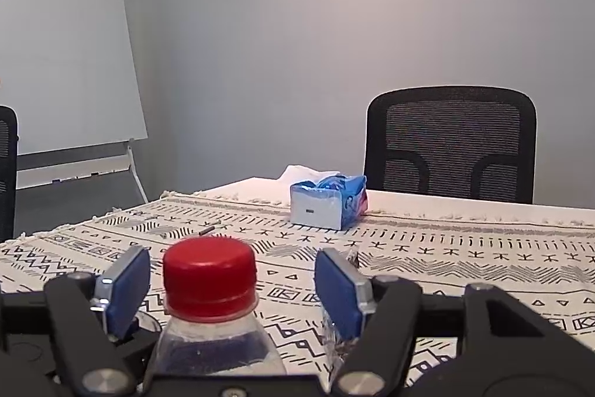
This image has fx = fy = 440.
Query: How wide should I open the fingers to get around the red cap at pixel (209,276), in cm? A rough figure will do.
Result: 3cm.
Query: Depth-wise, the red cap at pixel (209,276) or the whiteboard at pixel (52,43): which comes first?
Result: The red cap.
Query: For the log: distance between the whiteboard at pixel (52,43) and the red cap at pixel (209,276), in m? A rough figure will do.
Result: 2.06m.
